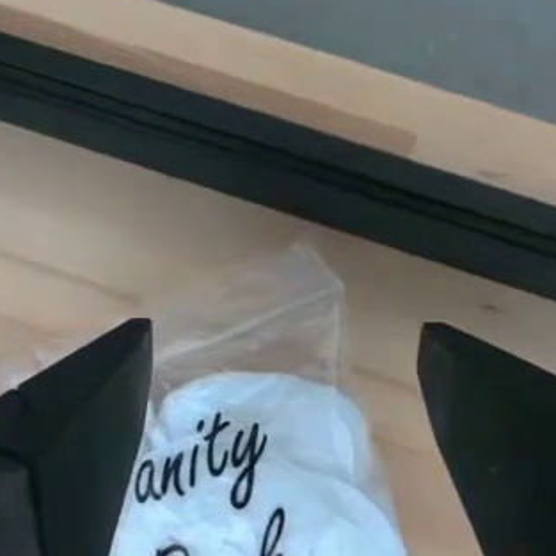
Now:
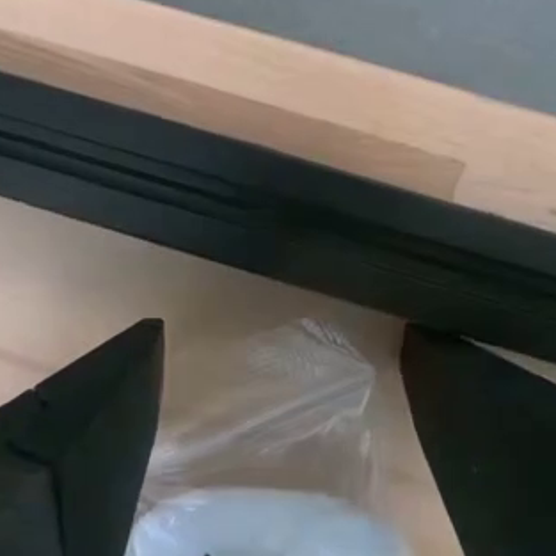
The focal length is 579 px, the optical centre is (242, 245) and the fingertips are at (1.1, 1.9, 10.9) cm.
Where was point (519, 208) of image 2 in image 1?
[459, 167]
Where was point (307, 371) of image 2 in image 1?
[289, 287]
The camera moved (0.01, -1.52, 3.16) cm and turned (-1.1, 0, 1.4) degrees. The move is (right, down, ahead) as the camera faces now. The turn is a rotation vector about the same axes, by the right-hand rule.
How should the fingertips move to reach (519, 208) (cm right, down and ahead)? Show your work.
Same point in image 1: (459, 167)
Lens distortion: small
Without the rotation = (459, 167) rotated by (1.1, 0, -1.4) degrees = (458, 150)
Disparity in x = 458 - 519 = -61 px
Pixels from centre = 458 - 242 = 216 px
Depth = (focal length × move right - pixels from centre × move ahead) / disparity = (579 × 0.01 - 216 × 3.16) / (-61) = (5.79 - 682.56) / (-61) = -676.77 / (-61) = 11.1 cm
Right of the camera = (x - centre x) × depth / focal length = (519 - 242) × 11.1 / 579 = 5.3 cm
Down from the camera = (y - centre y) × depth / focal length = (208 - 245) × 11.1 / 579 = -0.7 cm
From the fingertips = (right, down, depth) - fingertips = (5.3, -0.7, 11.1) - (1.1, 1.9, 10.9) = (4.2, -2.6, 0.2) cm
Is that point where the fingertips would close? no
